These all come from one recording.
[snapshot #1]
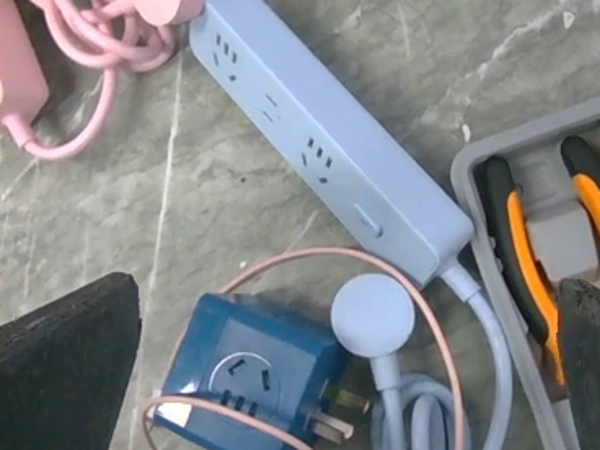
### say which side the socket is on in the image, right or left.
Right

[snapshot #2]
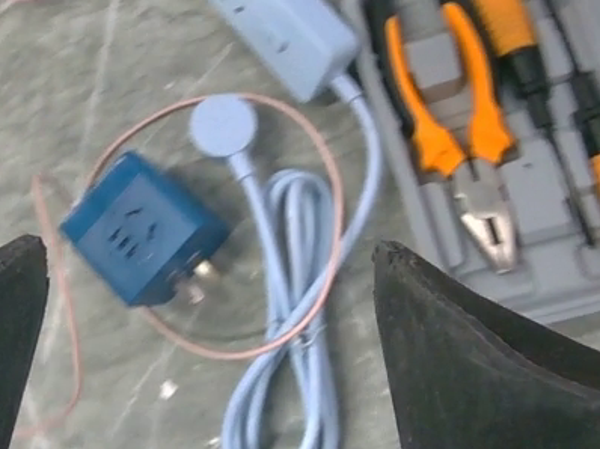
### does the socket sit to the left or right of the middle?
Left

